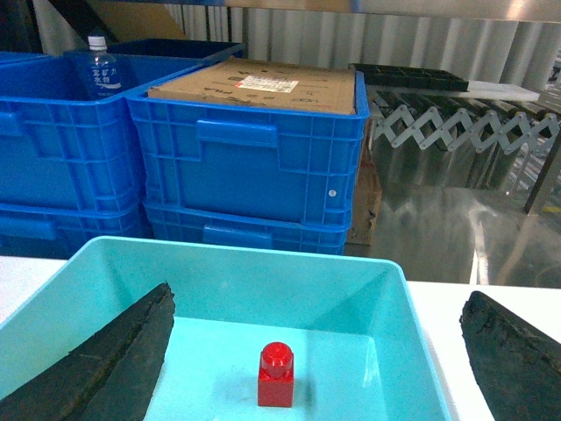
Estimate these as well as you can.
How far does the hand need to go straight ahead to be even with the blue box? Looking down the gripper's axis, the fingertips are behind the blue box by 21.4cm.
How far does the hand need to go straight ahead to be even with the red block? Looking down the gripper's axis, the fingertips are behind the red block by 11.3cm.
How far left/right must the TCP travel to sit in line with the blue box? I need to move sideways to line up with the blue box, and the move is 20.1cm left.
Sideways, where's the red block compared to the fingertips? Measured sideways from the fingers, the position of the red block is 1.9cm left.
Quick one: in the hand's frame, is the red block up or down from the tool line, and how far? Looking through the wrist camera, the vertical separation between the gripper's forward line and the red block is 19.4cm down.
